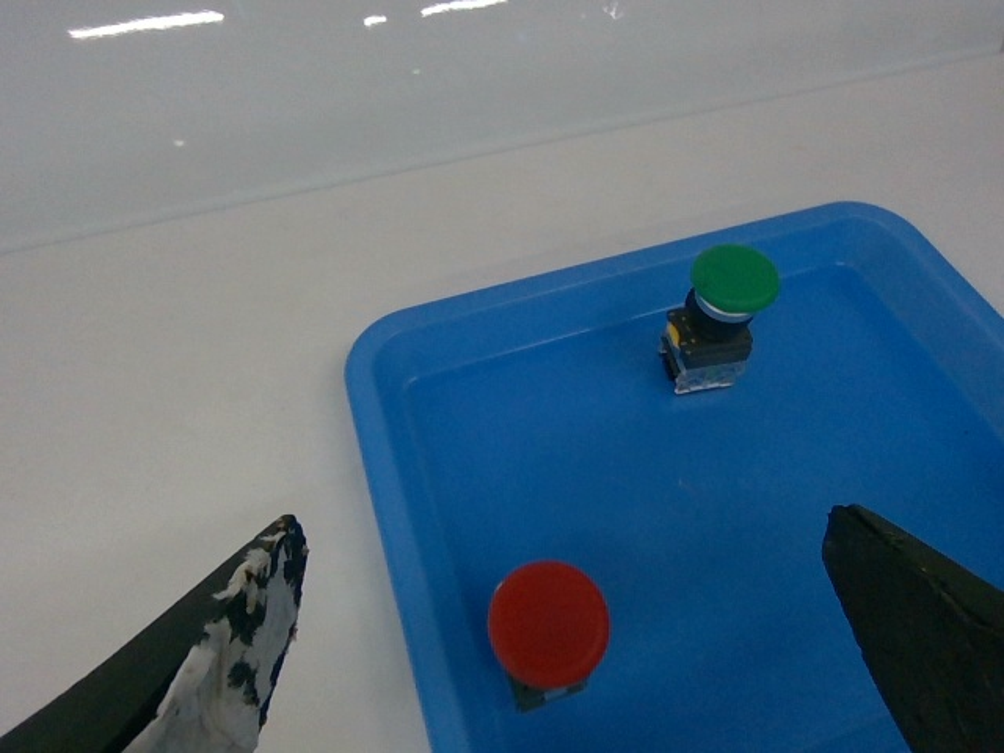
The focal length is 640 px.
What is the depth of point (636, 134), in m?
0.458
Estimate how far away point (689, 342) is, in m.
0.299
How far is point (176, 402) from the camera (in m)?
0.330
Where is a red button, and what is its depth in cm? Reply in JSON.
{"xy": [549, 618], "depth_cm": 19.9}
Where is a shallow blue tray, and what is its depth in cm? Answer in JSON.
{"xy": [524, 427], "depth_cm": 32.1}
